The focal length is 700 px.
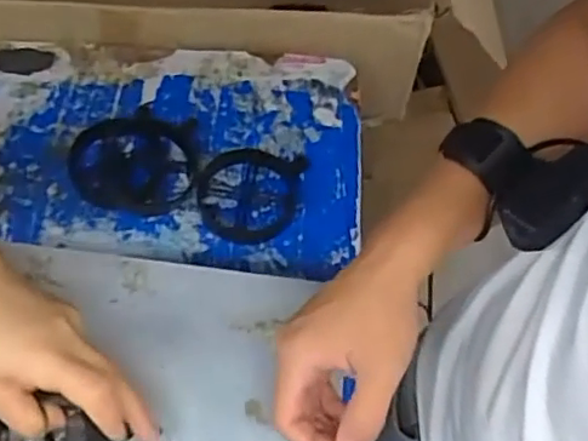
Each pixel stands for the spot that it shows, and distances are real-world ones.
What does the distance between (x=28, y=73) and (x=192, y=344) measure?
464 millimetres

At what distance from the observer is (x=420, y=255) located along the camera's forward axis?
425 mm

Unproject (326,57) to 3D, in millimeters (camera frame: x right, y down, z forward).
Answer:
(38, -194, 820)

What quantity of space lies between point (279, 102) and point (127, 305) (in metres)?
0.36

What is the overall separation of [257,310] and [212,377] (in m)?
0.06

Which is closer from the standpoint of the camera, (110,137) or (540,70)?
(540,70)

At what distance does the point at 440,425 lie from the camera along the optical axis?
20.26 inches

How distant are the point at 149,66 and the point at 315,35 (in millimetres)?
198

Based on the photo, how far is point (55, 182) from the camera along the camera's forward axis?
72.3 cm

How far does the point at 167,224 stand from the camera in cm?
70.7

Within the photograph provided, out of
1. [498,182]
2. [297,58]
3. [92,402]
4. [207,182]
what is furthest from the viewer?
[297,58]

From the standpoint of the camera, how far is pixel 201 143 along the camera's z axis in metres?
0.76

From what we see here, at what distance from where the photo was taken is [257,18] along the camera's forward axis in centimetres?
77.3

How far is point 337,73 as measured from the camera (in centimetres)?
81.2

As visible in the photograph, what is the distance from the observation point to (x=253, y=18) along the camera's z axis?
2.537 ft

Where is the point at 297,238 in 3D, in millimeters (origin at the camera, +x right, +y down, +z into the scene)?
(2, 16, 706)

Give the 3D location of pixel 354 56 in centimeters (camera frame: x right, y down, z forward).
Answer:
(7.2, -19.8, 83.4)

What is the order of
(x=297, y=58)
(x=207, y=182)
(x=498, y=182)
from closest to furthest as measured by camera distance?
1. (x=498, y=182)
2. (x=207, y=182)
3. (x=297, y=58)

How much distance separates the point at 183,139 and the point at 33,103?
0.614 ft

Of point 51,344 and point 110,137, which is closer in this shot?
point 51,344

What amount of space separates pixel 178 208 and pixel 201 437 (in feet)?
0.98

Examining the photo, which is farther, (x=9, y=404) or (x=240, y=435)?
(x=240, y=435)

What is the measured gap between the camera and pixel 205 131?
76.6 cm
